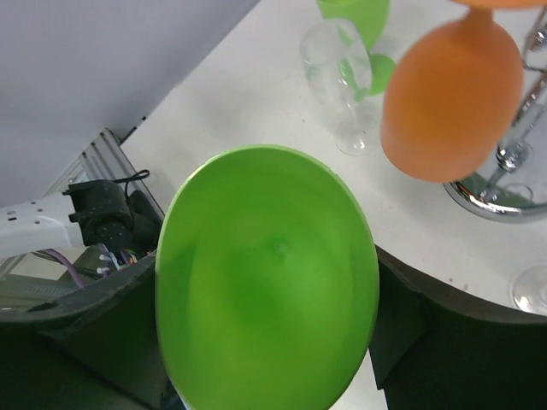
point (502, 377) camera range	5.7 centimeters
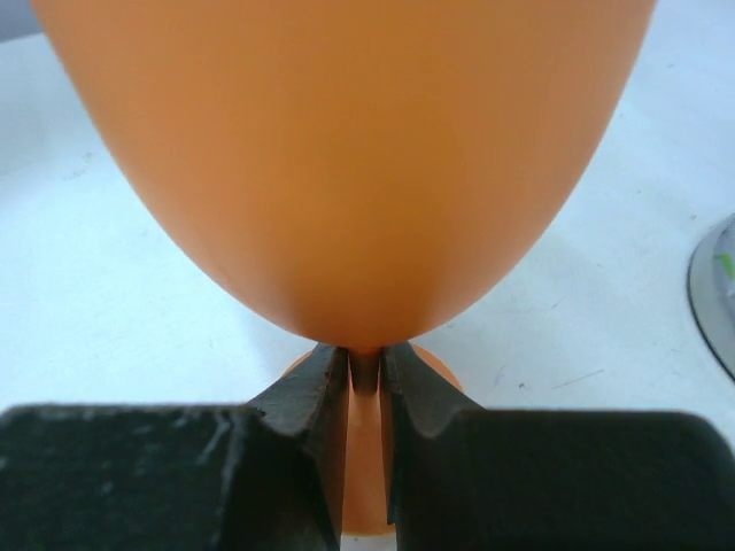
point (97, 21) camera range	4.8 centimeters
